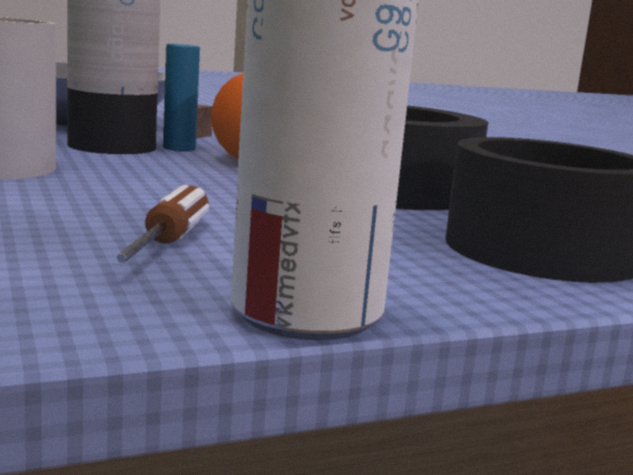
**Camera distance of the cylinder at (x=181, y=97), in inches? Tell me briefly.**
Looks like 21.9 in.

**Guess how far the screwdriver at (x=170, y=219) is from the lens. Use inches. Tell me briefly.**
13.3 in from the camera.

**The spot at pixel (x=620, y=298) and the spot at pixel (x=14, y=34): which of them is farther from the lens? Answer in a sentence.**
The spot at pixel (x=14, y=34) is farther.

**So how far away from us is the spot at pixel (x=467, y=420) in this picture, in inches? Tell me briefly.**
Roughly 61.8 in from the viewpoint.

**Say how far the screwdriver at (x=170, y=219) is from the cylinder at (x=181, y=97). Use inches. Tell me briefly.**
Close to 9.5 in.

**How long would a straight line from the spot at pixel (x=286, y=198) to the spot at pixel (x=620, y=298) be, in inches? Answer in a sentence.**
It comes to 6.4 in.

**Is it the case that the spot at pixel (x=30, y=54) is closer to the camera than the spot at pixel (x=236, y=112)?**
Yes

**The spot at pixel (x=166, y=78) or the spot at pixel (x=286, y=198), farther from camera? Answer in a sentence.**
The farther one is the spot at pixel (x=166, y=78).

